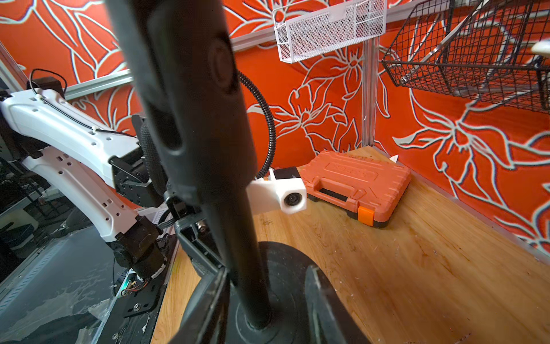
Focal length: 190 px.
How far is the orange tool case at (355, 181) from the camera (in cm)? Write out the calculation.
True size: about 26.5 cm
Edges: (310, 162), (398, 201)
Apparent size = sqrt((398 - 310)^2 + (201 - 162)^2) = 96 px
Depth = focal length * true size / apparent size = 190 * 26.5 / 96 = 52.4 cm
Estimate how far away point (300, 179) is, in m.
0.234
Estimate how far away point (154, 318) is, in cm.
40.2
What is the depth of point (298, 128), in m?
0.738
